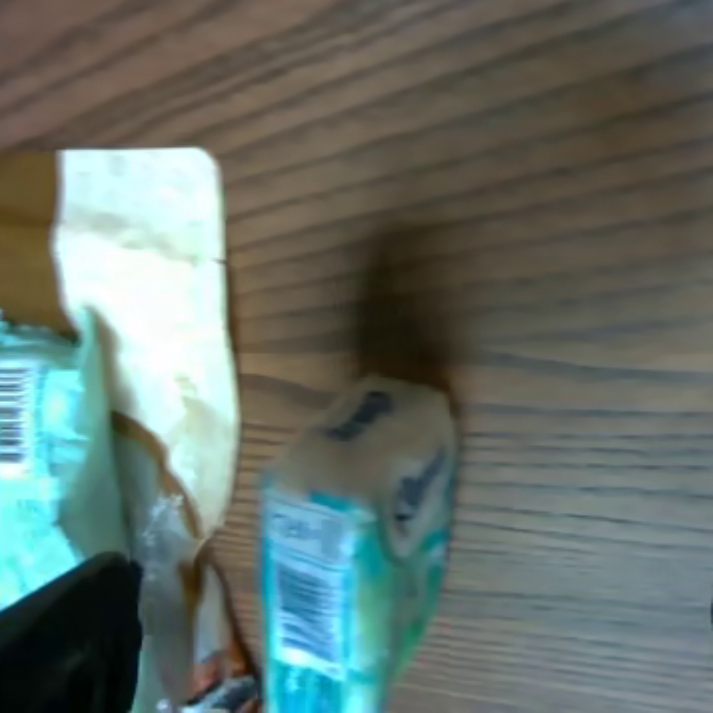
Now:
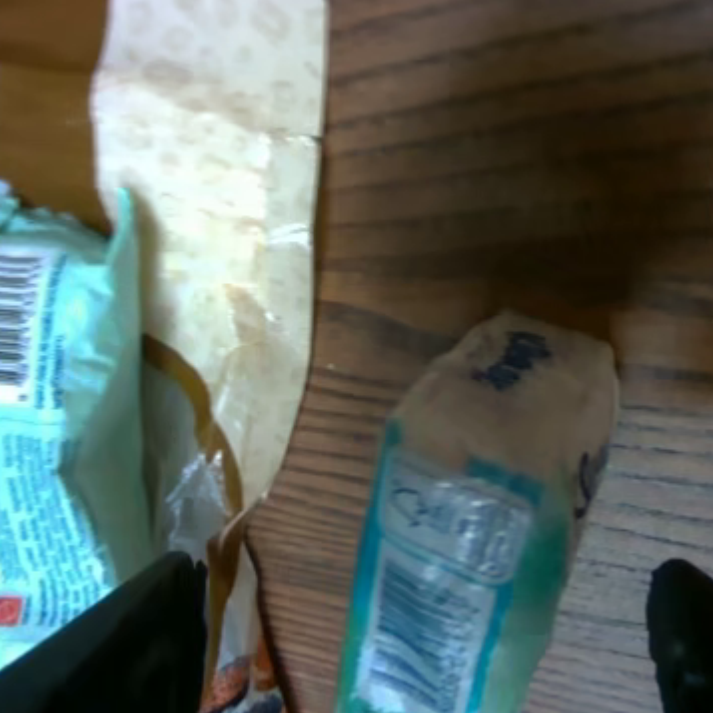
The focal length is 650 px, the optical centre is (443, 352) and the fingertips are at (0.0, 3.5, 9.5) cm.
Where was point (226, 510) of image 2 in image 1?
[190, 538]
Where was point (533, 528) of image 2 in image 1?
[355, 532]
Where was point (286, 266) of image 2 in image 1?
[211, 354]
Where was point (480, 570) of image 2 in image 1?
[329, 561]
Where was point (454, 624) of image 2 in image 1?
[323, 599]
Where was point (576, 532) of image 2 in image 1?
[412, 530]
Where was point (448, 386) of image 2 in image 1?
[307, 442]
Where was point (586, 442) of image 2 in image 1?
[406, 469]
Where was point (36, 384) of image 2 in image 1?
[35, 461]
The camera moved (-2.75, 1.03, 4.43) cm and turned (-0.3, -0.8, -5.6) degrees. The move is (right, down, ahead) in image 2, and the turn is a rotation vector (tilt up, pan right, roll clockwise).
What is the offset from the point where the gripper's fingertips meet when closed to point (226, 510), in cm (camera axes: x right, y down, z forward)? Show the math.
Same point in image 1: (190, 538)
Lens distortion: small
With the camera's turn undone = (190, 538) rotated by (0.3, 0.8, 5.6) degrees = (184, 508)
Parallax in x = 184 - 226 = -42 px
Pixels from centre = 184 - 443 = -259 px
Depth = (focal length * move right - pixels from centre * move ahead) / parallax = (650 * (-2.75) - (-259) * 4.43) / (-42) = (-1787.5 - (-1147.37)) / (-42) = -640.13 / (-42) = 15.2 cm
Right of the camera = (x - centre x) * depth / focal length = (226 - 443) * 15.2 / 650 = -5.1 cm
Down from the camera = (y - centre y) * depth / focal length = (510 - 352) * 15.2 / 650 = 3.7 cm
From the fingertips = (right, down, depth) - fingertips = (-5.1, 3.7, 15.2) - (0.0, 3.5, 9.5) = (-5.1, 0.2, 5.7) cm
Between the fingers? no
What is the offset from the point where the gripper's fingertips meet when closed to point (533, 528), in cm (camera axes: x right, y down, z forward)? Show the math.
Same point in image 1: (355, 532)
Lens distortion: small
With the camera's turn undone = (355, 532) rotated by (0.3, 0.8, 5.6) degrees = (347, 519)
Parallax in x = 347 - 533 = -186 px
Pixels from centre = 347 - 443 = -96 px
Depth = (focal length * move right - pixels from centre * move ahead) / parallax = (650 * (-2.75) - (-96) * 4.43) / (-186) = (-1787.5 - (-425.28)) / (-186) = -1362.22 / (-186) = 7.3 cm
Right of the camera = (x - centre x) * depth / focal length = (533 - 443) * 7.3 / 650 = 1.0 cm
Down from the camera = (y - centre y) * depth / focal length = (528 - 352) * 7.3 / 650 = 2.0 cm
From the fingertips = (right, down, depth) - fingertips = (1.0, 2.0, 7.3) - (0.0, 3.5, 9.5) = (1.0, -1.5, -2.2) cm
Between the fingers? no
